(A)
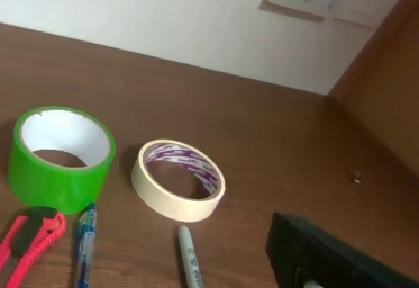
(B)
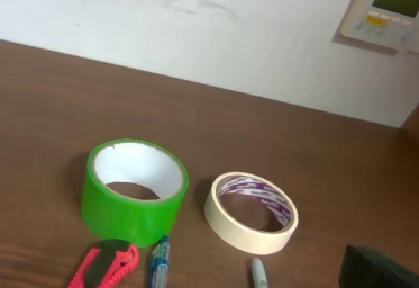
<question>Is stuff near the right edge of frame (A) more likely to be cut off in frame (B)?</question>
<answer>yes</answer>
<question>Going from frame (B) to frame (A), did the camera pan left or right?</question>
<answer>right</answer>
